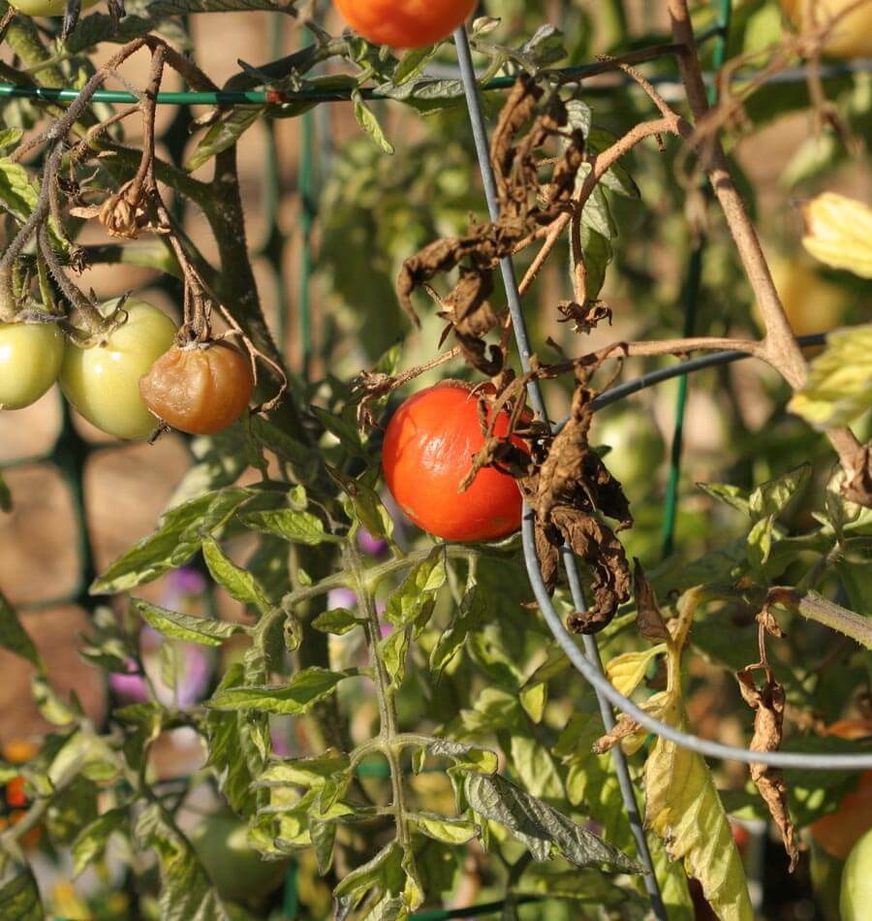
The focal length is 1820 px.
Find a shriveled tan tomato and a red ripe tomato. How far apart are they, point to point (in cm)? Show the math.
Shriveled tan tomato: pixel (199, 387), depth: about 54.0 cm
Red ripe tomato: pixel (444, 464), depth: about 54.6 cm
Gap in the image plane: about 7.6 cm
Depth gap = 54.6 - 54.0 = 0.6 cm
Distance = sqrt(gap in the image plane^2 + depth gap^2) = sqrt(7.6^2 + 0.6^2) = 7.6 cm
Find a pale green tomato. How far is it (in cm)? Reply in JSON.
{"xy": [118, 372], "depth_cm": 55.2}
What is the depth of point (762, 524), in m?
0.560
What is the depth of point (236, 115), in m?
0.574
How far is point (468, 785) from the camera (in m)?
0.540
